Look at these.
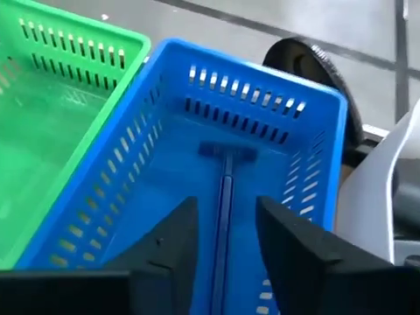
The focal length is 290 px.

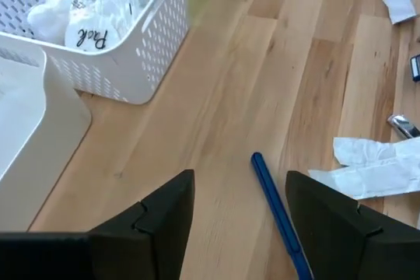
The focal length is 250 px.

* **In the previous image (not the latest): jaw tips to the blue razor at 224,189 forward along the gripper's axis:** 6.6 centimetres
